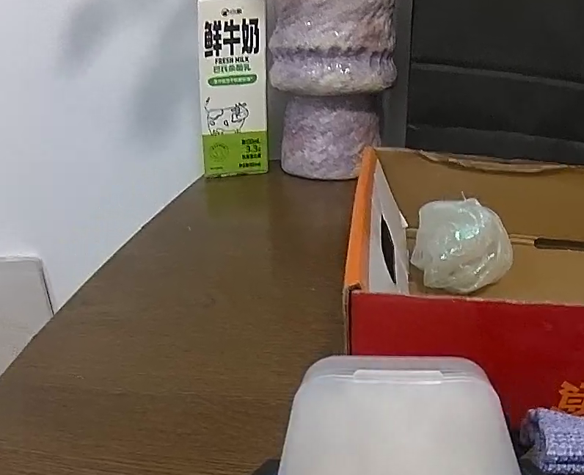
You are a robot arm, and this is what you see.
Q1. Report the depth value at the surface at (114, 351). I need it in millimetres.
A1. ~307 mm

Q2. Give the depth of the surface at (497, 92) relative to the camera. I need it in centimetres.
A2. ~50.8 cm

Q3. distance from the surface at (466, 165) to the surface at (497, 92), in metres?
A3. ~0.161 m

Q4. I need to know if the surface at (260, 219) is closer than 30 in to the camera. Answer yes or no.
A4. yes

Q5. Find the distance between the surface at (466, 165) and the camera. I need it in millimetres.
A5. ~397 mm

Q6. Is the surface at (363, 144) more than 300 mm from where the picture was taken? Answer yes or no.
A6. yes

